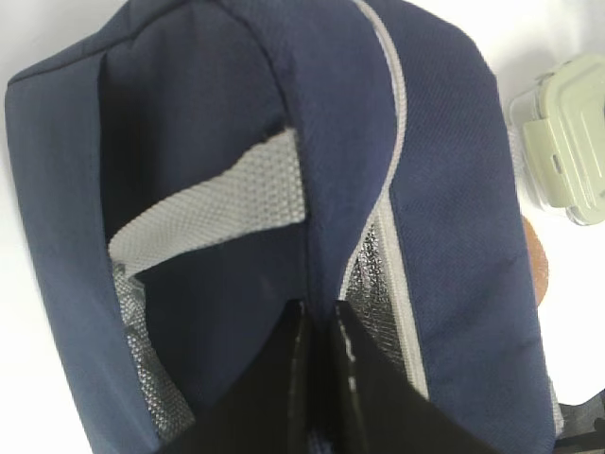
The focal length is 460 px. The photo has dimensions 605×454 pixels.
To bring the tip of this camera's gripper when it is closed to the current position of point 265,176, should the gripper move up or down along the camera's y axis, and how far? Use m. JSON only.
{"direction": "up", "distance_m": 0.039}

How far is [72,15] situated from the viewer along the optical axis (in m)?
0.297

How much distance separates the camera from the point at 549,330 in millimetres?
495

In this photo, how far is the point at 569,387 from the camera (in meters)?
0.511

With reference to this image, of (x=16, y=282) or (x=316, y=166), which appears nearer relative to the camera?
(x=316, y=166)

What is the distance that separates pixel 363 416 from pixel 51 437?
1.010 feet

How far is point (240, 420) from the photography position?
0.074 metres

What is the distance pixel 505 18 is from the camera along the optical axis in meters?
0.449

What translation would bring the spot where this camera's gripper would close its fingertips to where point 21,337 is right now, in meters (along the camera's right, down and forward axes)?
(-0.179, 0.047, 0.174)

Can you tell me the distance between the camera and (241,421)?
0.242 ft

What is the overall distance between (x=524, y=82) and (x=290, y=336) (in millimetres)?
446

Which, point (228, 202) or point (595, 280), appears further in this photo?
point (595, 280)

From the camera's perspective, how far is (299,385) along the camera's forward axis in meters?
0.083

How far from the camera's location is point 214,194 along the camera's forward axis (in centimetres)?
11.3

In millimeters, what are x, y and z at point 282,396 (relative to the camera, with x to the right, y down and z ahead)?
(-4, 33, 82)

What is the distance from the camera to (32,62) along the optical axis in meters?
0.289

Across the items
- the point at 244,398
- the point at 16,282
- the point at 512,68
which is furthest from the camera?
the point at 512,68

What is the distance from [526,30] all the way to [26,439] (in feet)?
1.756

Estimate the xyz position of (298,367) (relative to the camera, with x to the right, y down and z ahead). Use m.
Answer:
(-0.001, 0.030, 0.088)

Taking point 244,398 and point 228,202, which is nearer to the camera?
point 244,398

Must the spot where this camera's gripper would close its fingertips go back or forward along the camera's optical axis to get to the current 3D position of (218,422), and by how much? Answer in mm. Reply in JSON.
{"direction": "back", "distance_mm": 47}

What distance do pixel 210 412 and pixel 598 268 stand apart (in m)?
0.564

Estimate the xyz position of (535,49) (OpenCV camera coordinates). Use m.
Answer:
(0.232, -0.161, 0.467)

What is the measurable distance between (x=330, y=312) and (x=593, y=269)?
1.701 ft

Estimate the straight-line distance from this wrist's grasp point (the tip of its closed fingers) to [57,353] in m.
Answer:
0.251

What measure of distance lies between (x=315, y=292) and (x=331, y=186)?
25 millimetres

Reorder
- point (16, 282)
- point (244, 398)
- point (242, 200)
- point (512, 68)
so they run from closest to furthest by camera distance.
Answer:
point (244, 398), point (242, 200), point (16, 282), point (512, 68)
